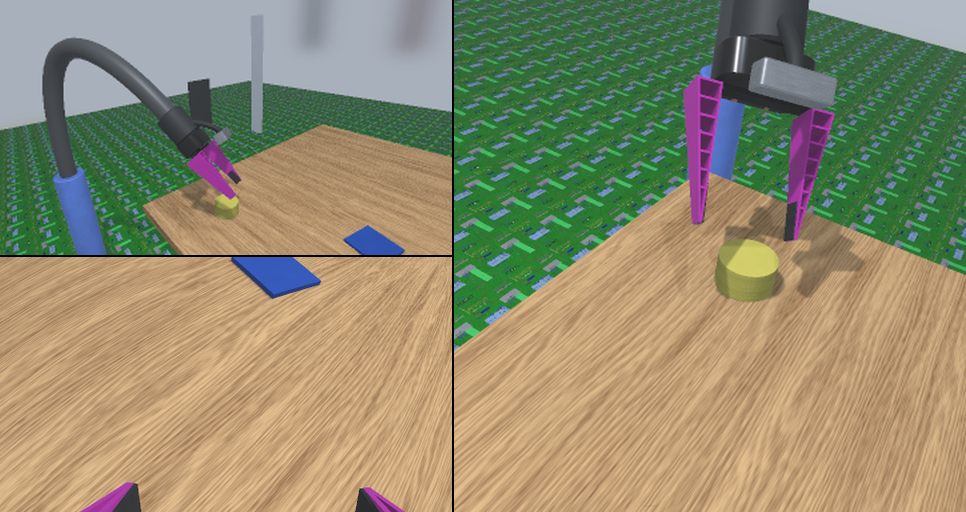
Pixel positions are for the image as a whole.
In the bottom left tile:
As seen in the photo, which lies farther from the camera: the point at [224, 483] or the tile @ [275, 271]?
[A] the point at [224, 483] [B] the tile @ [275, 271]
[B]
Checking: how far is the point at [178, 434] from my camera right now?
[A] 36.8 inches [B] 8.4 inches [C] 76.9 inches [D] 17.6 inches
[B]
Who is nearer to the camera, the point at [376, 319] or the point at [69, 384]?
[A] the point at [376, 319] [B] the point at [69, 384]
[B]
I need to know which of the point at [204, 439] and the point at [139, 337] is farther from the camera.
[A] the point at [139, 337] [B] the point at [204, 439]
[A]
